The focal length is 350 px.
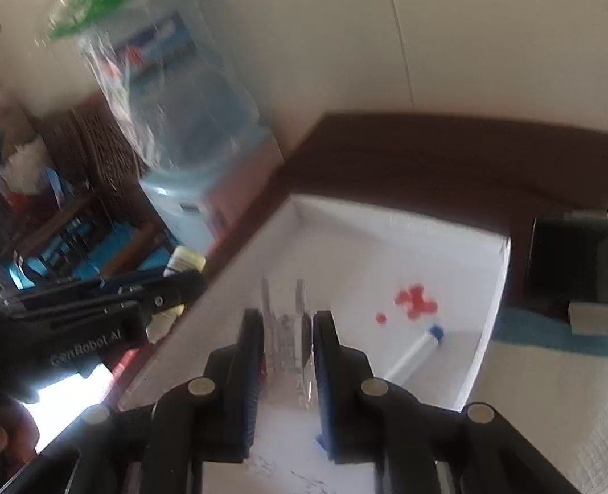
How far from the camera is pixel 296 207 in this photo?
1.353 feet

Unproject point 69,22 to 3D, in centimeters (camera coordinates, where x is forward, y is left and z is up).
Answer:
(42.4, 41.4, 39.5)

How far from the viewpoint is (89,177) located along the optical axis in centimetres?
130.2

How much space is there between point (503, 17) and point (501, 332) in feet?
1.462

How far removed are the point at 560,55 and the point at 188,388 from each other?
1.972 ft

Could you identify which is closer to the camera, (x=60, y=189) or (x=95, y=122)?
(x=95, y=122)

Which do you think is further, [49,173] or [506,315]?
[49,173]

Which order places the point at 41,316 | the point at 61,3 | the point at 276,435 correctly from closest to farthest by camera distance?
the point at 41,316 → the point at 276,435 → the point at 61,3

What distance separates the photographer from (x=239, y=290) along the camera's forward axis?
36.7 centimetres

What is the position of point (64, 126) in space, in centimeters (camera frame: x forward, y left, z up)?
(124.4, 107.5, 53.2)

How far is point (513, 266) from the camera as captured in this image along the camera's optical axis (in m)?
0.299

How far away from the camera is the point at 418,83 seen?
1.776ft

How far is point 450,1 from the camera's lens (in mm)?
402

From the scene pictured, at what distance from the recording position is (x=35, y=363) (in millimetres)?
96

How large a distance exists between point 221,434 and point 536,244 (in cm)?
27.5

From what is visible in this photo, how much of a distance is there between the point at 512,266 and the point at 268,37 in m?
0.598

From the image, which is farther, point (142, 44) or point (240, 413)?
point (142, 44)

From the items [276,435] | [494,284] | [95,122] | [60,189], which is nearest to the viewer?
[276,435]

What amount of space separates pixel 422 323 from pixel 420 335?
12 mm

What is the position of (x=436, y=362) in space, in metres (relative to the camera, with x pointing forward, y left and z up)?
(0.264, -0.109, -0.096)

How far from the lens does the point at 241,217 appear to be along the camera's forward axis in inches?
18.92

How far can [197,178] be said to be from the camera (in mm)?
671

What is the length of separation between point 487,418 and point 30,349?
0.479ft
